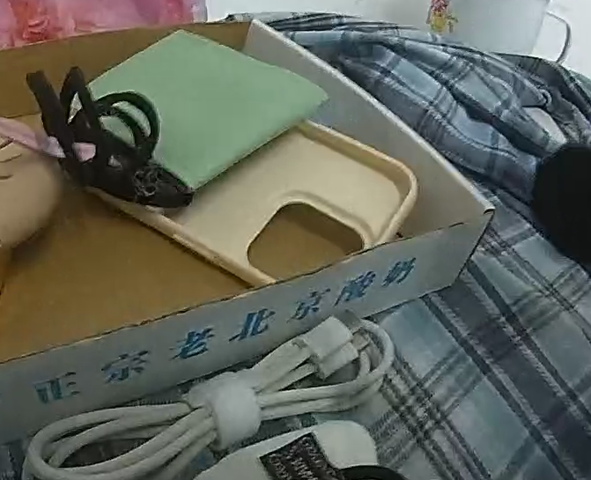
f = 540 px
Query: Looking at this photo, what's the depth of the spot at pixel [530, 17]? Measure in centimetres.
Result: 39.1 centimetres from the camera.
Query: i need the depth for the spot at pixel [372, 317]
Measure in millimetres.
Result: Estimated at 191 millimetres.
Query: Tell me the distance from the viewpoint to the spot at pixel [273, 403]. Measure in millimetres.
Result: Looks like 142 millimetres.
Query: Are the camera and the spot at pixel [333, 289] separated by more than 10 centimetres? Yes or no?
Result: Yes.
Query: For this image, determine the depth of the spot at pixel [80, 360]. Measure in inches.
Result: I'd estimate 4.5 inches.
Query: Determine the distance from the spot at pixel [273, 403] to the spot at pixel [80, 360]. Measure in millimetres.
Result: Approximately 54 millimetres.
